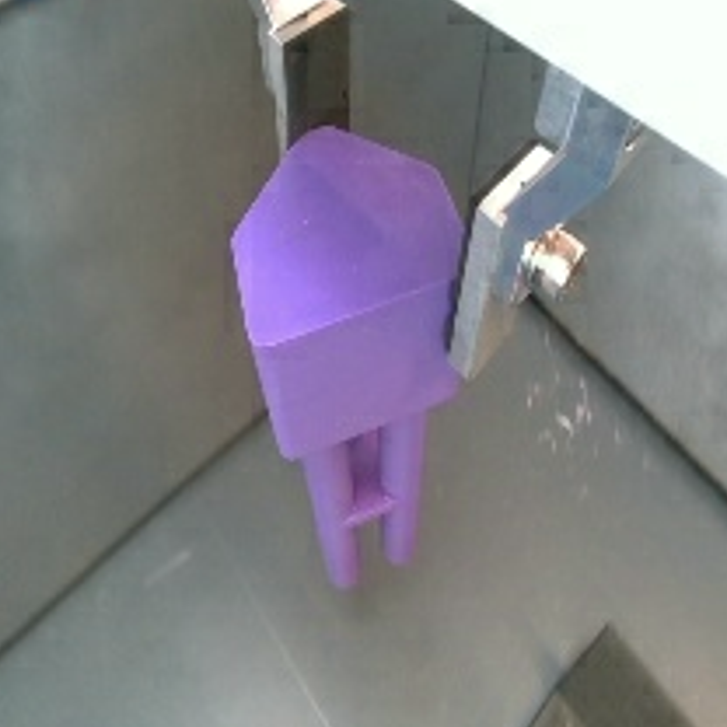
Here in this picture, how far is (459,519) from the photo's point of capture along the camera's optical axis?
338 mm

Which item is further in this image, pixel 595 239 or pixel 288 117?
pixel 595 239

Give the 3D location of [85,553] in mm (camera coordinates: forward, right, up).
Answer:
(311, -160, -83)

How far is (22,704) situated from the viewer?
0.288m

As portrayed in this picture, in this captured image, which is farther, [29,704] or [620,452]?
[620,452]

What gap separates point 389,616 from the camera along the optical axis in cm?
31.3

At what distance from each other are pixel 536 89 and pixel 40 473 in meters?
0.372

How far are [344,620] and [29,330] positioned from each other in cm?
20.8

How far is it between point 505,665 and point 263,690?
13.3cm

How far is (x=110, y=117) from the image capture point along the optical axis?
29.2 cm

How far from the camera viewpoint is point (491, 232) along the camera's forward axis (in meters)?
0.126

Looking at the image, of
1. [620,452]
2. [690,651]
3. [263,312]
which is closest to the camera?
[263,312]

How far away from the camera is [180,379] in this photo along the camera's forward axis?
1.071 ft

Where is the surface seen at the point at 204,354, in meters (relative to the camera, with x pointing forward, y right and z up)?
(0.333, -0.097, 0.004)

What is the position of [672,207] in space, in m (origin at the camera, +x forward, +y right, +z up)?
(0.351, 0.197, 0.075)

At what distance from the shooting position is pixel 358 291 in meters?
0.145

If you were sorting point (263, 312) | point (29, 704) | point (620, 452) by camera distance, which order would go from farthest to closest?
point (620, 452), point (29, 704), point (263, 312)

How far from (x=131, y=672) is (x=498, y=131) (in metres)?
0.364

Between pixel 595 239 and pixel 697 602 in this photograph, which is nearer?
pixel 697 602

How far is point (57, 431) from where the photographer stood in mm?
296

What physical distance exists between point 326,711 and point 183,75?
27.7 cm

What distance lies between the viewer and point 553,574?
0.326 metres

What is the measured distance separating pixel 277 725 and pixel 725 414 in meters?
0.299
